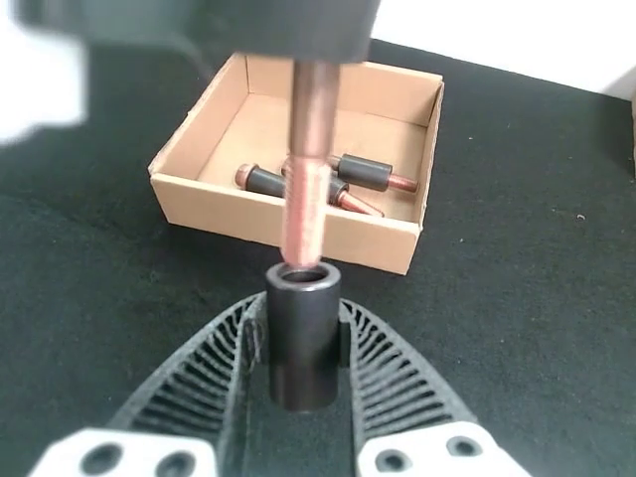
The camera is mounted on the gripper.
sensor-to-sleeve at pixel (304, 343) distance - 117 mm
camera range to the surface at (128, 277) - 278 mm
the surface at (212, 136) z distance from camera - 321 mm
